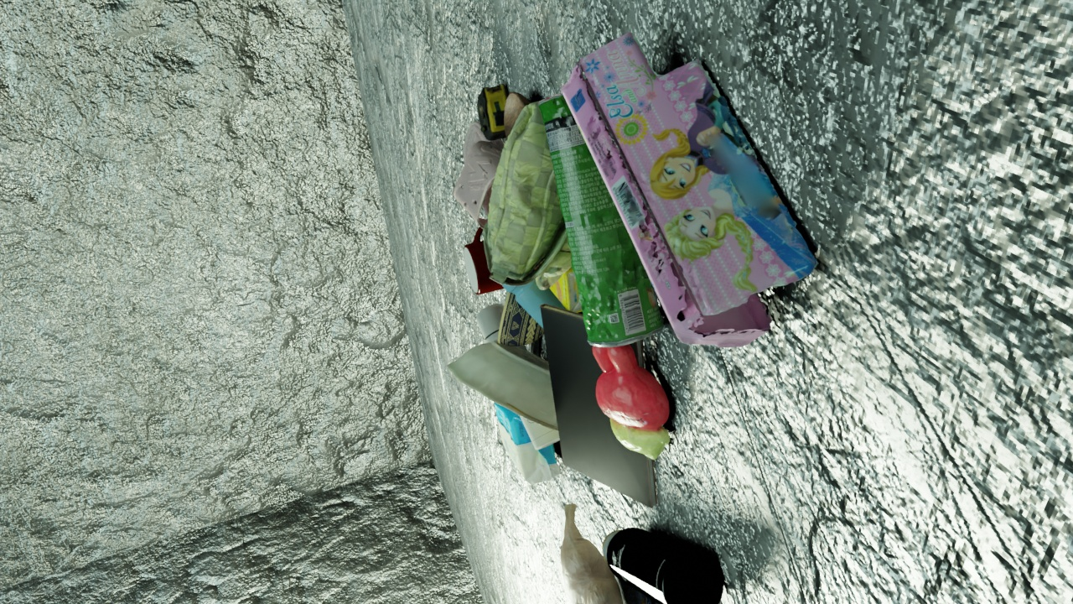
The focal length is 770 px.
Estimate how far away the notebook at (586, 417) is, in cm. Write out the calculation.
Edge pixels: (547, 306), (647, 506)
True size parallel to the image plane ≈ 24.6 cm
Size in pixels = √((647 - 547)² + (506 - 306)²) = 224 px
Distance = focal length · true size / size in pixels = 770 · 24.6 / 224 = 84.6 cm
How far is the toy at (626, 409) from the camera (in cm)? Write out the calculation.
Edge pixels: (594, 346), (656, 459)
True size parallel to the image plane ≈ 12.6 cm
Size in pixels = √((656 - 594)² + (459 - 346)²) = 129 px
Distance = focal length · true size / size in pixels = 770 · 12.6 / 129 = 75.2 cm
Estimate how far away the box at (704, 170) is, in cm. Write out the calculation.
Edge pixels: (617, 37), (763, 333)
True size parallel to the image plane ≈ 22.6 cm
Size in pixels = √((763 - 617)² + (333 - 37)²) = 330 px
Distance = focal length · true size / size in pixels = 770 · 22.6 / 330 = 52.7 cm
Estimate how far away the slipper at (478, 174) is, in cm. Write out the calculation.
Edge pixels: (500, 138), (479, 225)
True size parallel to the image plane ≈ 12.1 cm
Size in pixels = √((500 - 479)² + (225 - 138)²) = 89 px
Distance = focal length · true size / size in pixels = 770 · 12.1 / 89 = 104.7 cm
